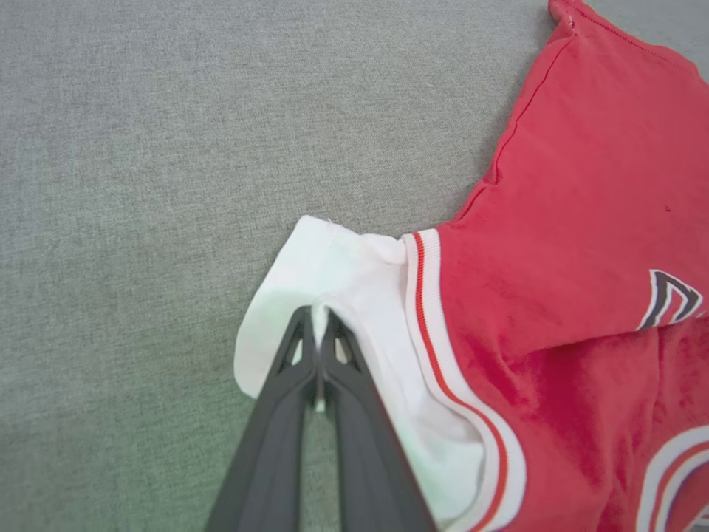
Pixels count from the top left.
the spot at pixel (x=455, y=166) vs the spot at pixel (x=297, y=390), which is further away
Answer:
The spot at pixel (x=455, y=166).
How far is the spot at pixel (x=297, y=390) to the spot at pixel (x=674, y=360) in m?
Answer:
0.184 meters.
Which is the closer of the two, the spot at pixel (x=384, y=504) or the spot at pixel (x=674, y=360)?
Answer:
The spot at pixel (x=384, y=504).
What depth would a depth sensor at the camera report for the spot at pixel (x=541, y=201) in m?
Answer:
0.181 meters.
